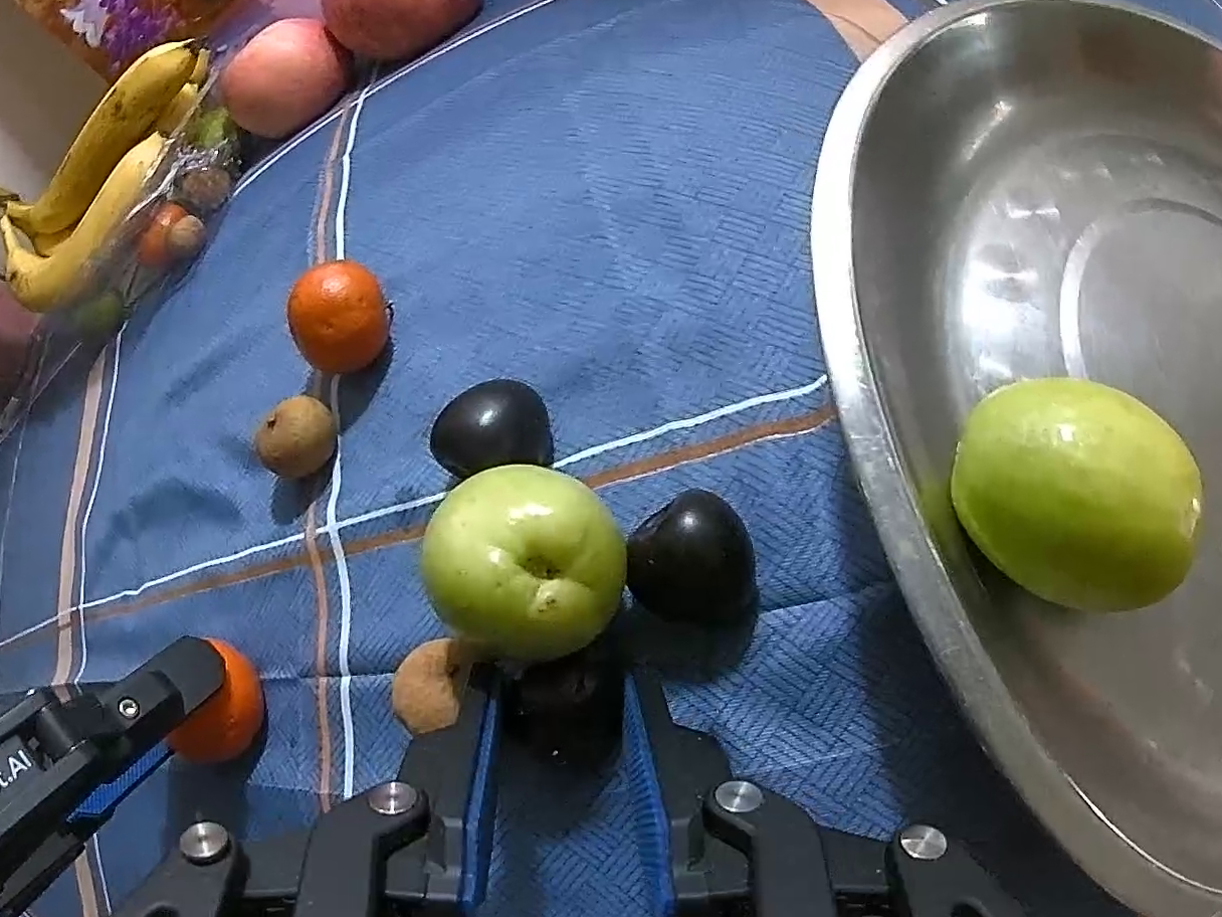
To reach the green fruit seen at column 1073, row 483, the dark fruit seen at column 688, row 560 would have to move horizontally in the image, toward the right.
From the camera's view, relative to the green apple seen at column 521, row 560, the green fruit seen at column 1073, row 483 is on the right.
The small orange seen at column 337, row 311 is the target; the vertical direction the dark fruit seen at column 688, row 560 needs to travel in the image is up.
